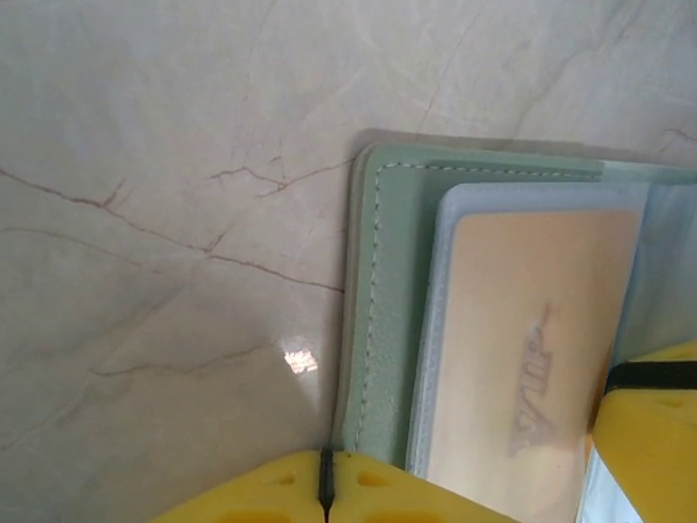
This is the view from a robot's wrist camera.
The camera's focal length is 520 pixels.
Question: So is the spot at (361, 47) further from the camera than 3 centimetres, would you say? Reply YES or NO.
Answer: YES

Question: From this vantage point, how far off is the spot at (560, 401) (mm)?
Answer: 118 millimetres

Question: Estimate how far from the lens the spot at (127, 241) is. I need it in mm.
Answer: 65 millimetres

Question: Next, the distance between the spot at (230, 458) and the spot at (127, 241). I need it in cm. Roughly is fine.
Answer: 4 centimetres

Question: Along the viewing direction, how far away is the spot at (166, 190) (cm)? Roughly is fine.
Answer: 7 centimetres

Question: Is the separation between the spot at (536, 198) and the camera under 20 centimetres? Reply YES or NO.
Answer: YES

